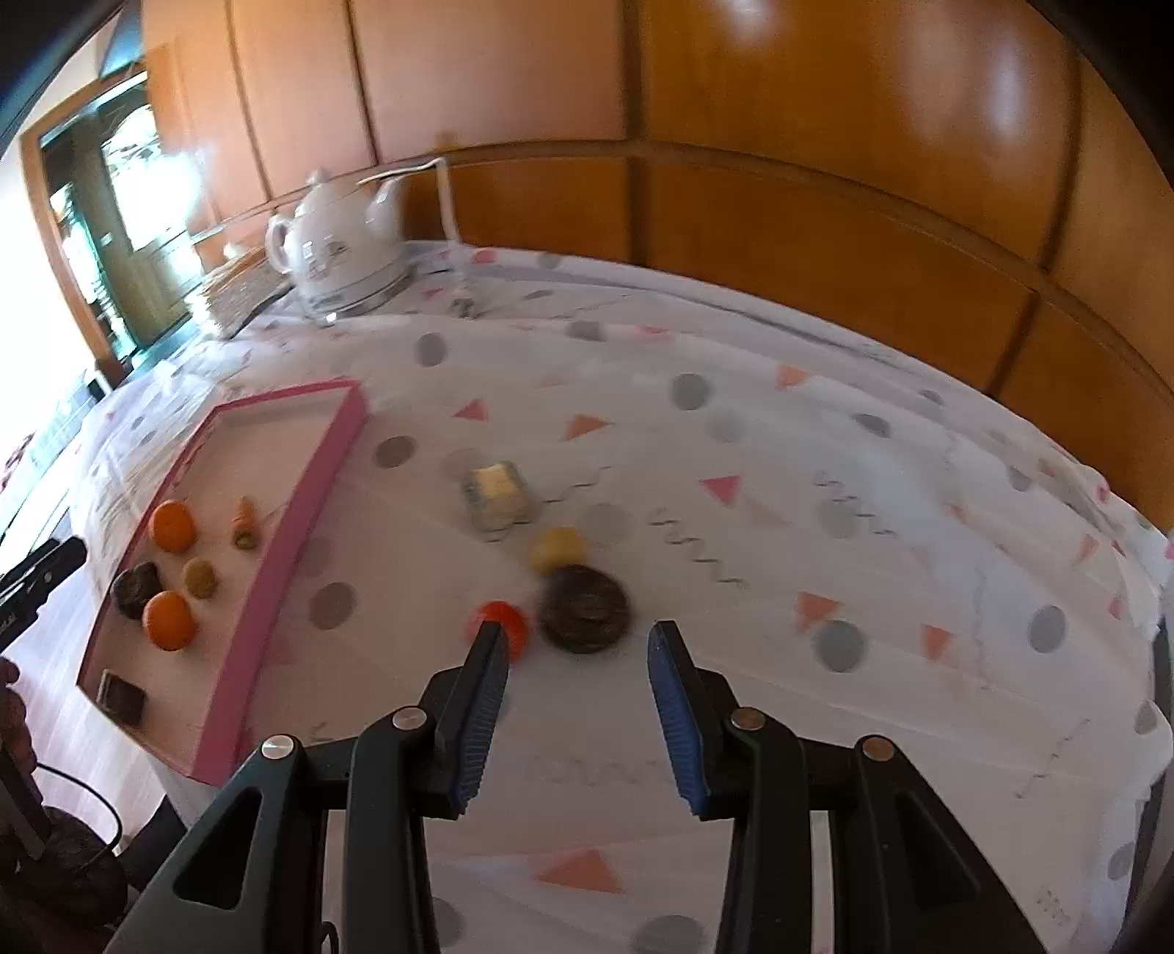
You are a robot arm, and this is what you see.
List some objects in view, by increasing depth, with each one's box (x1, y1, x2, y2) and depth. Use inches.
- red tomato: [467, 600, 529, 662], 7.8 in
- dark brown round object: [539, 564, 631, 654], 7.9 in
- orange carrot: [232, 497, 260, 550], 9.3 in
- pink tray: [77, 380, 366, 785], 12.0 in
- white electric kettle: [266, 170, 410, 320], 15.3 in
- wicker basket: [189, 248, 292, 339], 18.9 in

